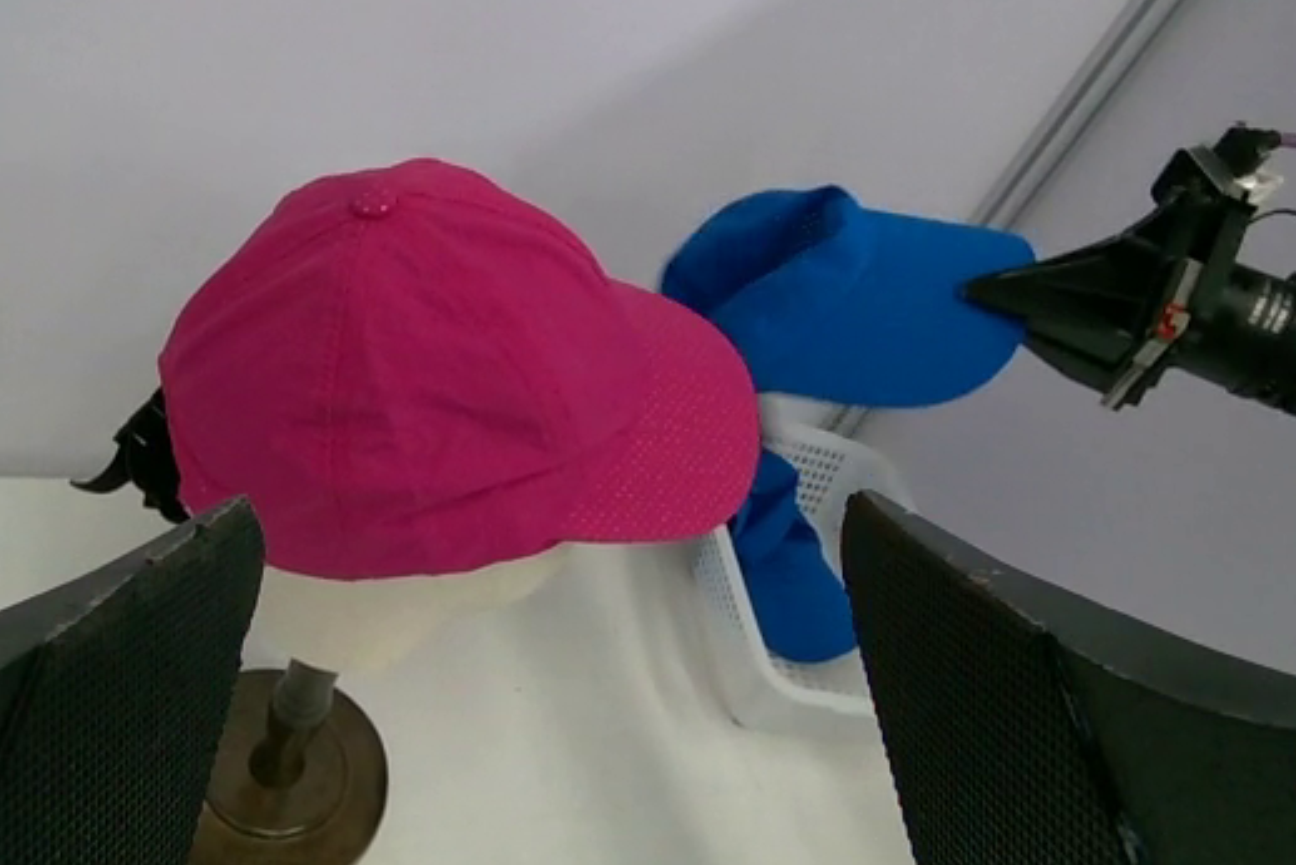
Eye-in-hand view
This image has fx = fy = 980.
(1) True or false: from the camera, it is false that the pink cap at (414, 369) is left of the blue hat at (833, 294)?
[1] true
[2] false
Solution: 2
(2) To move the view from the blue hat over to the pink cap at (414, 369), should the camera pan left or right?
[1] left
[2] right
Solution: 1
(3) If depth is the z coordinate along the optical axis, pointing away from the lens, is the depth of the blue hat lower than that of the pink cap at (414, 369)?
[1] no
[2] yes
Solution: 1
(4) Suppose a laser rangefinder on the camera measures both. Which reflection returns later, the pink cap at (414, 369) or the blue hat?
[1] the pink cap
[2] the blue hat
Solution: 2
